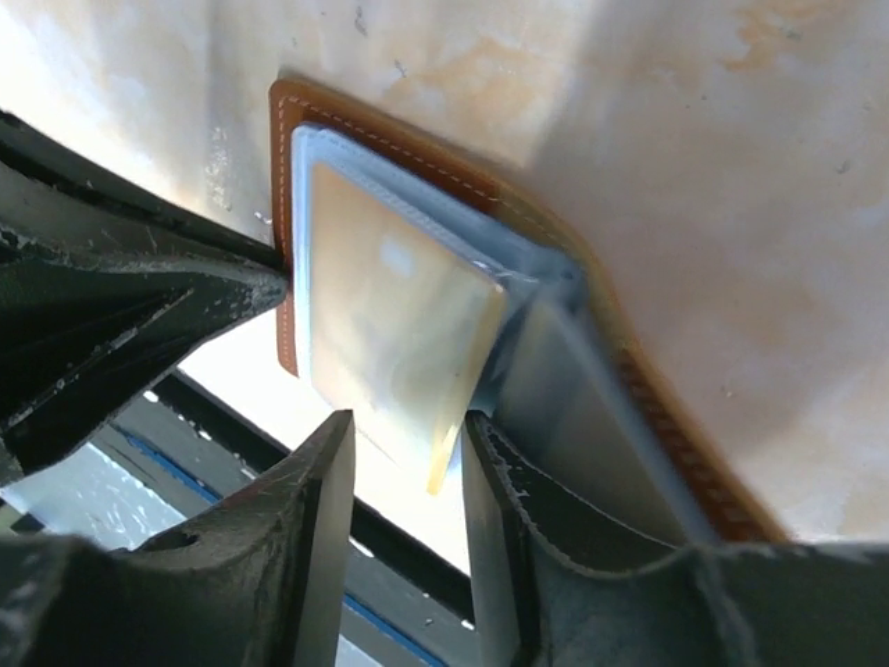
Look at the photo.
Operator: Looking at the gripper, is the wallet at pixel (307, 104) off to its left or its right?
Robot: left
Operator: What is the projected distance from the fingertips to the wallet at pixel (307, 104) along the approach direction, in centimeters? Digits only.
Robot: 4.5
